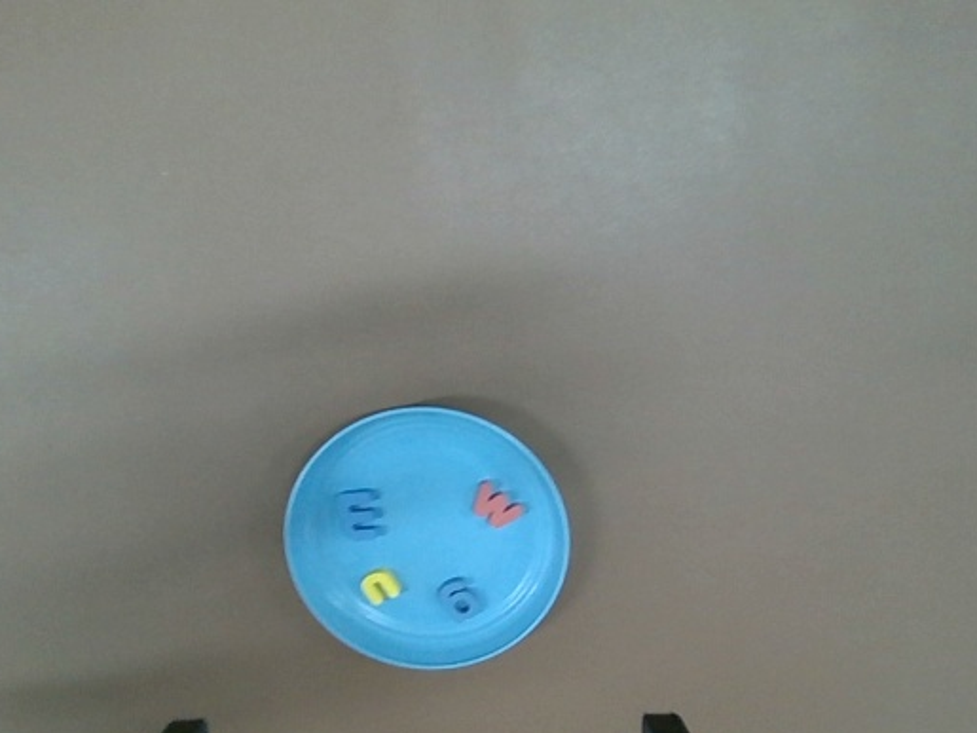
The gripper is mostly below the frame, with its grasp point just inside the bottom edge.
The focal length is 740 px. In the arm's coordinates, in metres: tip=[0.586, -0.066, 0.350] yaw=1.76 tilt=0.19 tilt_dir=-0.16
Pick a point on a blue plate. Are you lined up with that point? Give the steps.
Blue plate: pixel (425, 456)
Going straight down, the gripper lands at: (489, 394)
Gap right in the image ≈ -0.045 m
Gap up in the image ≈ -0.043 m
Image right, in the arm's axes = (cos(yaw), sin(yaw)) = (cos(1.76), sin(1.76)) = (-0.188, 0.982)
Image up, in the arm's axes = (-sin(yaw), cos(yaw)) = (-0.982, -0.188)
Move = gap right × image right + gap up × image up = -0.045 × (-0.188, 0.982) + (-0.043) × (-0.982, -0.188) = (0.051, -0.036) m
Goal = tip + move = (0.586, -0.066) + (0.051, -0.036) = (0.637, -0.102) m
Distance to move = √(0.051² + (-0.036)²) = 0.062 m
Lined up (within 0.02 m)? 0.062 ≥ 0.02, so no
